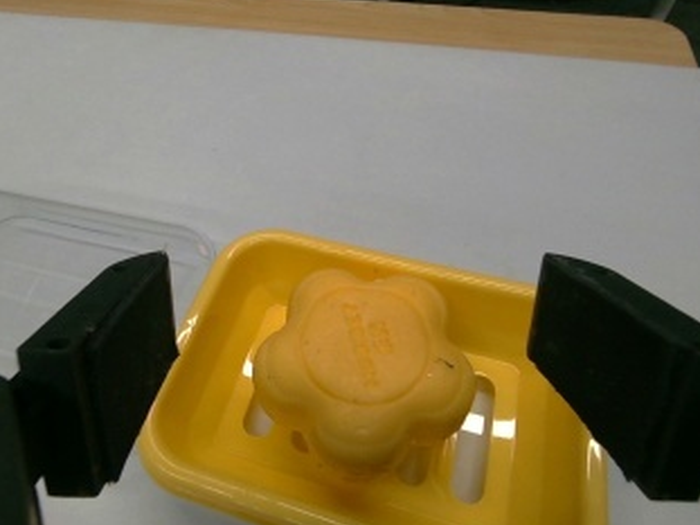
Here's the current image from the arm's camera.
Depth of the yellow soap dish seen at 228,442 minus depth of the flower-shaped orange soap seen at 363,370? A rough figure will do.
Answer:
24 mm
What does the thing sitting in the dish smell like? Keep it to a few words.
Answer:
I can't tell from a photo.
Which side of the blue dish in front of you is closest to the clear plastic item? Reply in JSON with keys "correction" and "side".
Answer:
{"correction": "The dish is yellow, not blue.", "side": "left"}
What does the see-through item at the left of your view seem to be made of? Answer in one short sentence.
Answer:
It seems to be made of clear plastic.
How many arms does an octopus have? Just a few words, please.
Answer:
Eight arms.
